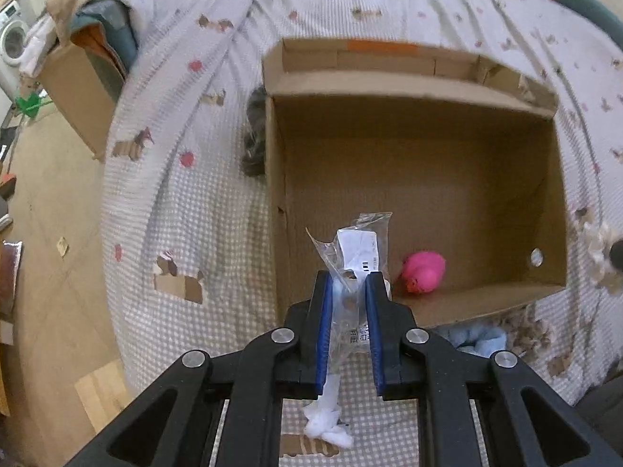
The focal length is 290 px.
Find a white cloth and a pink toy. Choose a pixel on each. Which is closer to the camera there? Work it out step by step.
White cloth: at (187, 202), depth ≈ 31.5 cm
Pink toy: at (421, 274), depth ≈ 27.9 cm
Compare the depths: 27.9 < 31.5
Answer: pink toy
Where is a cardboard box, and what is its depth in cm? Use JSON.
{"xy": [374, 127], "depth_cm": 28.8}
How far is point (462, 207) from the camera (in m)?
0.33
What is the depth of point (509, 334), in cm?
26.8
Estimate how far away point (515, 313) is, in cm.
27.3
